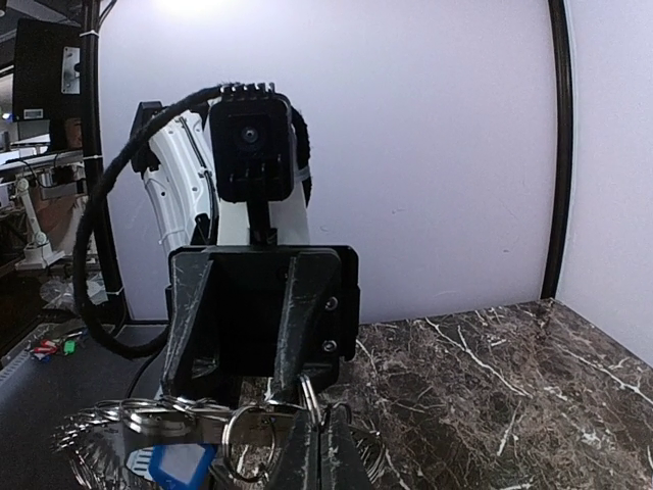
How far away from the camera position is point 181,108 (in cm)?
14.3

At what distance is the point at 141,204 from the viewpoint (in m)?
0.627

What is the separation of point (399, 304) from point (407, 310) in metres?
0.027

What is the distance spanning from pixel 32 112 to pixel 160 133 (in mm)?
472

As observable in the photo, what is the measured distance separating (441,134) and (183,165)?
0.504 meters

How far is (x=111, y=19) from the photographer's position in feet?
1.673

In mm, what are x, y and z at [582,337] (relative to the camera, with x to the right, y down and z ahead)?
(521, 179, 534)

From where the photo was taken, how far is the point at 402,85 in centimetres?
61.2

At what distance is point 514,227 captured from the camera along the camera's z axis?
2.347ft

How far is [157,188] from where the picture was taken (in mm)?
431

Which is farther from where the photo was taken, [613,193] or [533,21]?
[533,21]

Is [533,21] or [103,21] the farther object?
[533,21]

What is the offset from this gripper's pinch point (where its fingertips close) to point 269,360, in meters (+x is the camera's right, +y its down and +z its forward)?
(-0.024, 0.007, 0.079)

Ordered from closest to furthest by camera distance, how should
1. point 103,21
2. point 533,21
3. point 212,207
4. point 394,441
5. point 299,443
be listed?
point 299,443, point 212,207, point 394,441, point 103,21, point 533,21

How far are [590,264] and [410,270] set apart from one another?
0.424 metres

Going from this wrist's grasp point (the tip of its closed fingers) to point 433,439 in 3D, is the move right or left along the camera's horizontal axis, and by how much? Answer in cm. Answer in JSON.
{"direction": "right", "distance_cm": 14.5}

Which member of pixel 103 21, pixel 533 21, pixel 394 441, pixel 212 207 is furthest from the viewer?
pixel 533 21

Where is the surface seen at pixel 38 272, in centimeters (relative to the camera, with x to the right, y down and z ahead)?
(-97.1, 9.1, 95.1)

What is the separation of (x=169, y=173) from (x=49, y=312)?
645 mm

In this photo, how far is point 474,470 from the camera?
1.041ft

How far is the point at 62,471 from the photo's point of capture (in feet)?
0.958

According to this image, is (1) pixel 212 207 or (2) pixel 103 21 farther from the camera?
(2) pixel 103 21

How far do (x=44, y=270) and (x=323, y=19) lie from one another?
3.769 feet

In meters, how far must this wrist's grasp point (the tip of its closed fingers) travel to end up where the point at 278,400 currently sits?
0.014

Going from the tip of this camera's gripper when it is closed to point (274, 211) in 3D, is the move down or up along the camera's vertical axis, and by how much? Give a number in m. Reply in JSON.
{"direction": "up", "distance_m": 0.069}

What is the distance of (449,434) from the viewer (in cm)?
37.9

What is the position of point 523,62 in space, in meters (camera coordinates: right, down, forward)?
(0.463, -0.409, 0.613)
